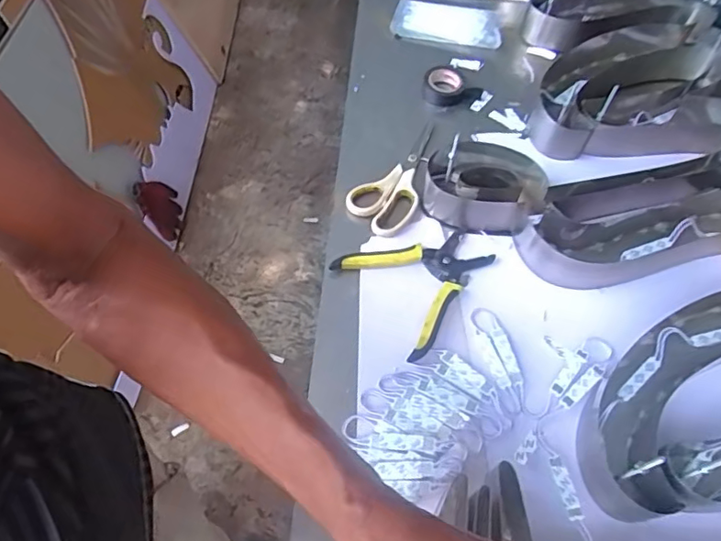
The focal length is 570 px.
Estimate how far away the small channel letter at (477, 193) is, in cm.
64.5
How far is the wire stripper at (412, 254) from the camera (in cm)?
59.6
